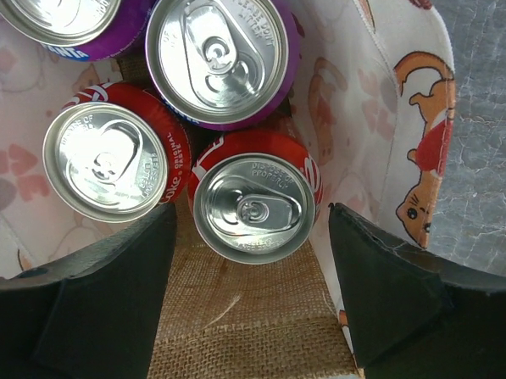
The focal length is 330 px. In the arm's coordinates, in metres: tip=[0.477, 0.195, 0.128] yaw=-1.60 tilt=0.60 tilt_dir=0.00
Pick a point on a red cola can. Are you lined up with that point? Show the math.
Red cola can: pixel (254, 184)
Where the gripper would land if lowered straight down: (251, 213)
Error right in the image ≈ 0.002 m
Error up in the image ≈ 0.015 m
Image right, in the arm's axes = (cos(yaw), sin(yaw)) = (cos(-1.60), sin(-1.60)) = (-0.029, -1.000)
Image up, in the arm's axes = (-sin(yaw), cos(yaw)) = (1.000, -0.029)
Move = error right × image right + error up × image up = 0.002 × (-0.029, -1.000) + 0.015 × (1.000, -0.029) = (0.015, -0.002) m
New position = tip + move = (0.477, 0.195) + (0.015, -0.002) = (0.492, 0.193) m
Distance to move = √(0.015² + (-0.002)²) = 0.015 m
Lined up (within 0.02 m)? 0.015 < 0.02, so yes
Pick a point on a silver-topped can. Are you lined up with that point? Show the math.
Silver-topped can: pixel (223, 41)
Where the gripper would land if lowered straight down: (251, 213)
Error right in the image ≈ -0.011 m
Error up in the image ≈ 0.072 m
Image right, in the arm's axes = (cos(yaw), sin(yaw)) = (cos(-1.60), sin(-1.60)) = (-0.029, -1.000)
Image up, in the arm's axes = (-sin(yaw), cos(yaw)) = (1.000, -0.029)
Move = error right × image right + error up × image up = -0.011 × (-0.029, -1.000) + 0.072 × (1.000, -0.029) = (0.072, 0.009) m
New position = tip + move = (0.477, 0.195) + (0.072, 0.009) = (0.549, 0.204) m
Distance to move = √(0.072² + 0.009²) = 0.073 m
Lined up (within 0.02 m)? 0.073 ≥ 0.02, so no
